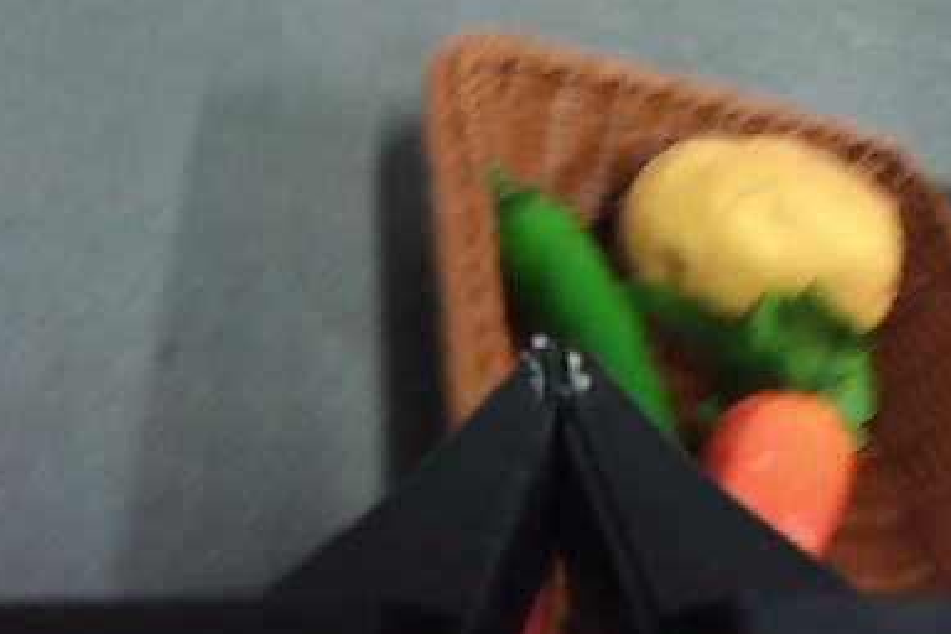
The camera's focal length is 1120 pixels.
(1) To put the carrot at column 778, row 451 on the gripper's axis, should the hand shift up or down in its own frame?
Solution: down
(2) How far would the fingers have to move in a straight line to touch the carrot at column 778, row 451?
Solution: 17.4 centimeters
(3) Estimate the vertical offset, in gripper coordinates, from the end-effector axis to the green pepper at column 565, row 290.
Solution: 7.7 centimeters down
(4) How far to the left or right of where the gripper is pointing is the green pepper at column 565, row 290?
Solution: 0.2 centimeters to the right
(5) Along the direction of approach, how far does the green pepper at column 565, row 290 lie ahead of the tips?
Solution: 17.1 centimeters
